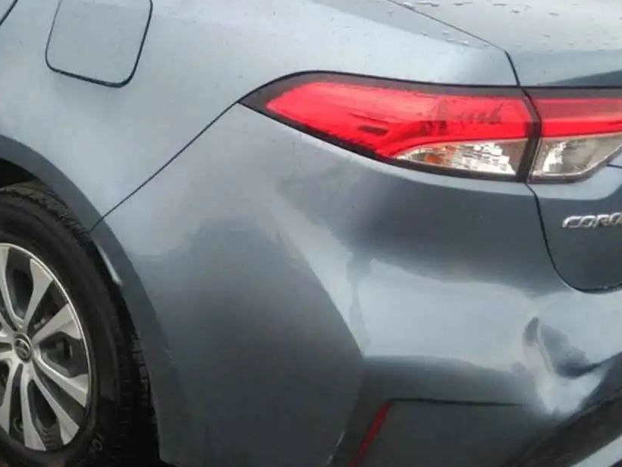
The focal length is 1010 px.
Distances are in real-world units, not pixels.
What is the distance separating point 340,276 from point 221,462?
49 cm

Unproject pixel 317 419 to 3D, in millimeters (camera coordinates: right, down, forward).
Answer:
(7, 320, 1791)

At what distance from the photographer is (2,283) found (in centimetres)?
217

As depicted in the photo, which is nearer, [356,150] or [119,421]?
[356,150]

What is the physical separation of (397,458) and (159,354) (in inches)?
18.4

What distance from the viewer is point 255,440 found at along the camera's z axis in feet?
6.18

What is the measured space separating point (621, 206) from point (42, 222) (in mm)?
1082

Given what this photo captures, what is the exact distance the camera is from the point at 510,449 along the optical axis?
5.90 ft

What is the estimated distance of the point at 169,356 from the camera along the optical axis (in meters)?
1.90

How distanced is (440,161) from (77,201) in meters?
0.70

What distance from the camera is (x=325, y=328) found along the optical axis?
5.64 feet

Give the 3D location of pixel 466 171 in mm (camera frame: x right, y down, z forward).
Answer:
(248, -101, 1692)

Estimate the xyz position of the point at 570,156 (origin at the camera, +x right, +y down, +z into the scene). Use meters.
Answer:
(0.42, -0.13, 1.75)

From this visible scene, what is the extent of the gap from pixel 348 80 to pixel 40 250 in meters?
0.77

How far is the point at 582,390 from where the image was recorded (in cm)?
181

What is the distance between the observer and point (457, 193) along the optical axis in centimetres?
169

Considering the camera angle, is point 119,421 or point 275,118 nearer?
point 275,118

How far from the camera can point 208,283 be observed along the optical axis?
1.80 m

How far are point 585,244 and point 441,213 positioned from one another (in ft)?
0.92

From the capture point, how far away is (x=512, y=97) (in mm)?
1680

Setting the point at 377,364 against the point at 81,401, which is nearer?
the point at 377,364
